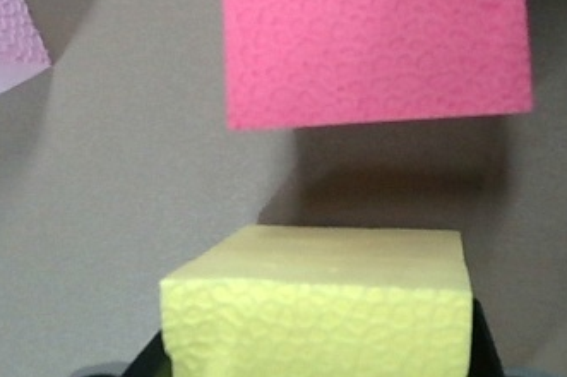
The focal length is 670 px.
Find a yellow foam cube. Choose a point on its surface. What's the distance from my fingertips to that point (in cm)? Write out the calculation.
Where the fingertips would meet: pixel (330, 350), depth ≈ 16.4 cm
Yellow foam cube: pixel (319, 340), depth ≈ 12.1 cm
Forward = object depth - fingertip depth = 12.1 - 16.4 = -4.3 cm
Right of the fingertips ≈ 0.1 cm
Down from the fingertips ≈ -1.8 cm
Total distance = √(forward² + right² + down²) = √((-4.3)² + 0.1² + (-1.8)²) = 4.7 cm
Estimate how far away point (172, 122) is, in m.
0.196
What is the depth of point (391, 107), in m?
0.129
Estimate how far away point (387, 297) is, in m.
0.120
